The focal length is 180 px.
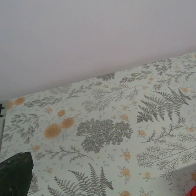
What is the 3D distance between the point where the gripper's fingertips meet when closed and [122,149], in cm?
29.4

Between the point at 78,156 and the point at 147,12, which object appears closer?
the point at 78,156

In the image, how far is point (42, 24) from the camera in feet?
1.39

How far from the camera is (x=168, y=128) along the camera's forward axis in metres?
0.39

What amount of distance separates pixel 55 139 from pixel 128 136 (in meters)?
0.17

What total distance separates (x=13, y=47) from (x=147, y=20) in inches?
13.73

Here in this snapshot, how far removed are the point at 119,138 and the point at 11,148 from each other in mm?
250

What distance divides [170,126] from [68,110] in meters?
0.26

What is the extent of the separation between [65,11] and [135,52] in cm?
23.0

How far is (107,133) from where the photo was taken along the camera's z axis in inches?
15.99

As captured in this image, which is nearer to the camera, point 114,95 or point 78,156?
point 78,156

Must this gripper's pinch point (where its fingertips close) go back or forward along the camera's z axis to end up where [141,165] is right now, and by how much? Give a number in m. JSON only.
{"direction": "forward", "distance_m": 0.251}

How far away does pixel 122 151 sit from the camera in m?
0.37

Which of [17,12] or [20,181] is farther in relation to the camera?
[17,12]

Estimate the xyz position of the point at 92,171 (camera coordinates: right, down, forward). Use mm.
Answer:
(-10, 147, 354)

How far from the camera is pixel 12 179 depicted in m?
0.08

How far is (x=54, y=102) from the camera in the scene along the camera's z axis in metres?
0.50

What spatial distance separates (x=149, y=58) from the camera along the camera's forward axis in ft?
1.80

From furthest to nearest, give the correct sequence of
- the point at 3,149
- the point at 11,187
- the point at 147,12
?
the point at 147,12, the point at 3,149, the point at 11,187

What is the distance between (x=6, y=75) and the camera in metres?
0.49

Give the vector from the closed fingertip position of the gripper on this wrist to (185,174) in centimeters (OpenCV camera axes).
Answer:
(15.7, 11.1, 22.6)

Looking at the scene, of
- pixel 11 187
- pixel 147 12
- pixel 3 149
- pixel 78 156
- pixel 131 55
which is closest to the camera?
pixel 11 187

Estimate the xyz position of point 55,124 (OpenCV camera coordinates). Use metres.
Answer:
(-0.104, 0.064, 0.447)

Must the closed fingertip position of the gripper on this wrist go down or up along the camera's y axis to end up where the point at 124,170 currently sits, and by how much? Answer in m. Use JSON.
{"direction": "down", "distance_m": 0.109}

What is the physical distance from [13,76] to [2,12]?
6.60 inches

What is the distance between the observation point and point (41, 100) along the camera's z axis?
510 mm

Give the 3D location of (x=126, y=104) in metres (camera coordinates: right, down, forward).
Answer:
(0.074, 0.017, 0.453)
